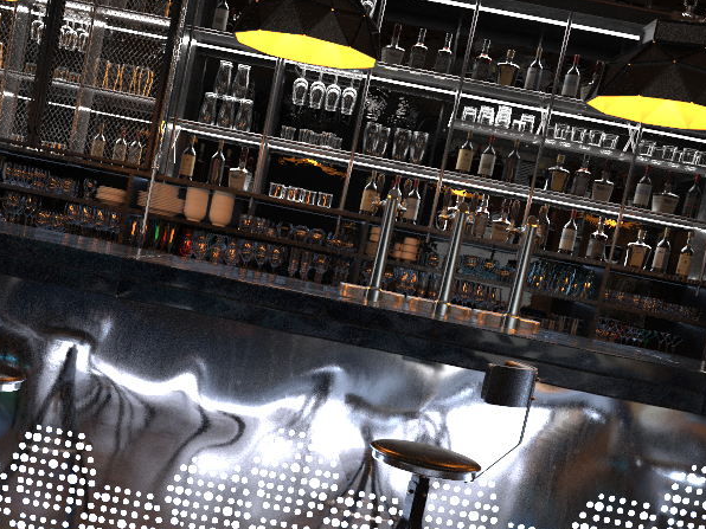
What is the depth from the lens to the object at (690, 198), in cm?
659.0
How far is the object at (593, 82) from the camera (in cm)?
653.9
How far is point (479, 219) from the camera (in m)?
6.63
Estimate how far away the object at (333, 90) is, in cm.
655.8
